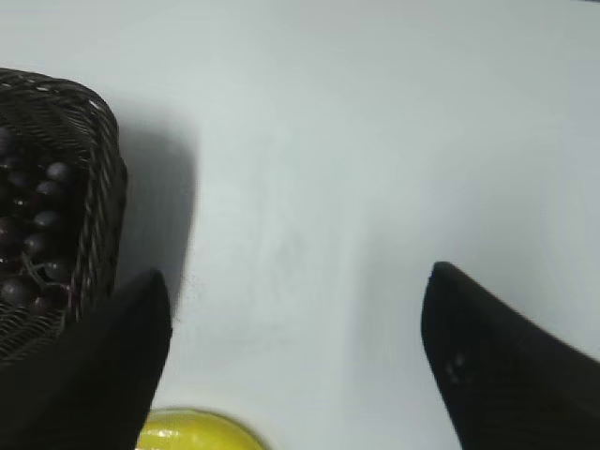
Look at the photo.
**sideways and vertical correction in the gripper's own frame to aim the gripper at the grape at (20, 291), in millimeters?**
left 189 mm; down 112 mm

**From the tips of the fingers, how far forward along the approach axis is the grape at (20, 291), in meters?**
0.17 m

